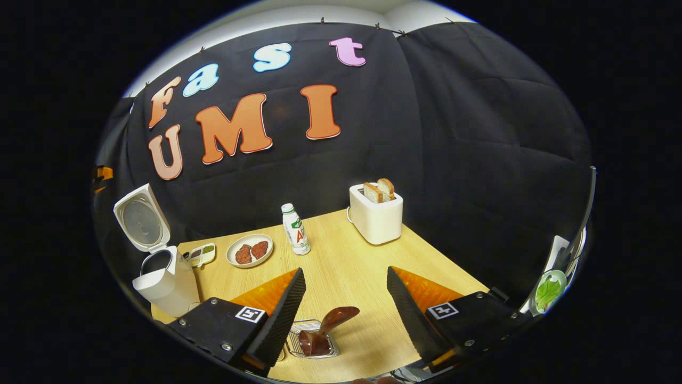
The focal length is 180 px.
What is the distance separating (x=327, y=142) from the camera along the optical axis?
0.755m

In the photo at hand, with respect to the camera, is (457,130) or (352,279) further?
(457,130)

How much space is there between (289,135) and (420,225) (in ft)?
3.116

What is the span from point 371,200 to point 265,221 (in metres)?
0.587

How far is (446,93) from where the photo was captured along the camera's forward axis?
0.561 meters

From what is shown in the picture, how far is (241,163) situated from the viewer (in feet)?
2.212

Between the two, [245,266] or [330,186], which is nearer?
[245,266]

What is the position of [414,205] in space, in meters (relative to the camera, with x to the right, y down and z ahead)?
(0.445, 0.065, 0.991)

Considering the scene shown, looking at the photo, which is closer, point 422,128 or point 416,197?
point 422,128

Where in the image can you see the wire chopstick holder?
(294, 332)

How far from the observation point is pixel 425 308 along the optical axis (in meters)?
0.069

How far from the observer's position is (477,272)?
0.618 metres

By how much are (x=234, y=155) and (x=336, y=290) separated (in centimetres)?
73.6

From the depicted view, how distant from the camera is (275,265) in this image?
1.607 feet

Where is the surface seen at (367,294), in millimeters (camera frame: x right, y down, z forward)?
(59, 268, 346)

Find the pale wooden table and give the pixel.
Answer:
[351, 267]

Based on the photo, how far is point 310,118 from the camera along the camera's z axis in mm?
692

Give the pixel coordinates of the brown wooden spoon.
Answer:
(333,323)

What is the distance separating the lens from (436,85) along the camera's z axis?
585mm

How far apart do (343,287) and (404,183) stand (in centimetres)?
76.0
